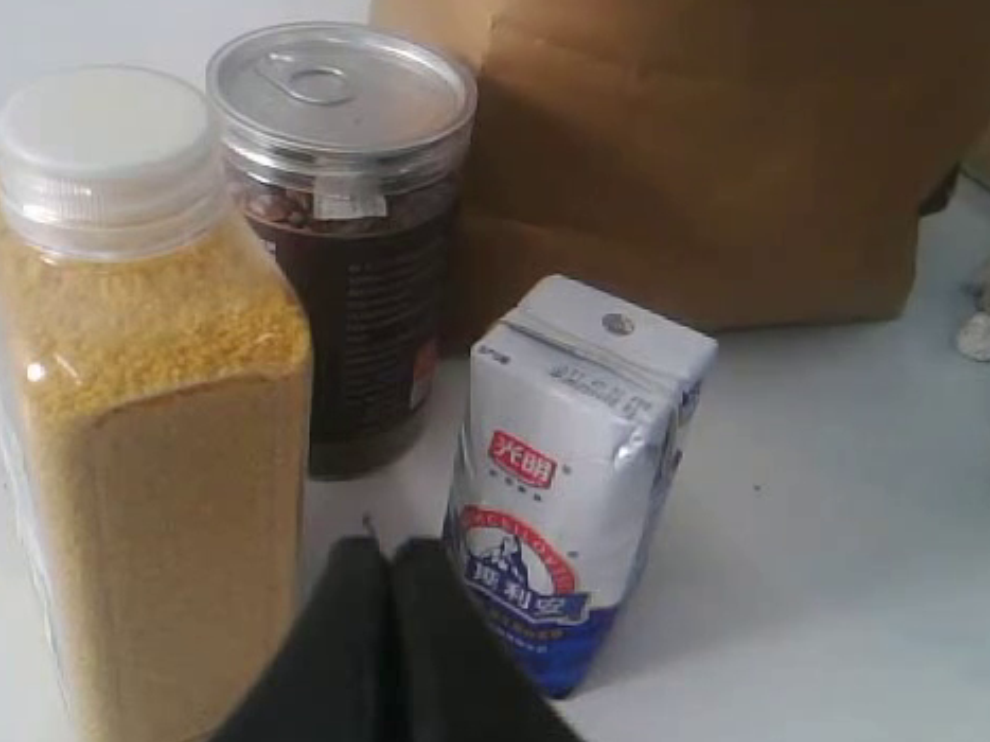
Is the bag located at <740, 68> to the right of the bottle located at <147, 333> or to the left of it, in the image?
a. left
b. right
b
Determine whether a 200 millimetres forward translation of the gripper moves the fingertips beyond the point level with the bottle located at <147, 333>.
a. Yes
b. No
a
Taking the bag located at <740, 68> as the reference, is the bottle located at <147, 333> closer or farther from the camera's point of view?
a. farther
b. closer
b
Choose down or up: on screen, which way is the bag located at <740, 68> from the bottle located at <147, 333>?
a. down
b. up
b
